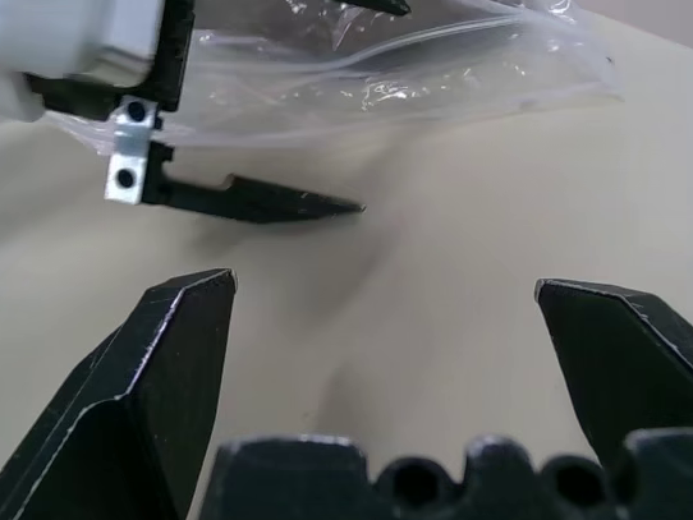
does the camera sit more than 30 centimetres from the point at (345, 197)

no

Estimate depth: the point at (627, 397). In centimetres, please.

7.3 centimetres

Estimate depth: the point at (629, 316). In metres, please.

0.071 metres

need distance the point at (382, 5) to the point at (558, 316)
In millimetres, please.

136 millimetres

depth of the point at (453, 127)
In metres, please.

0.213 metres

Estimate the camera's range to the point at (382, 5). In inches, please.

7.1 inches

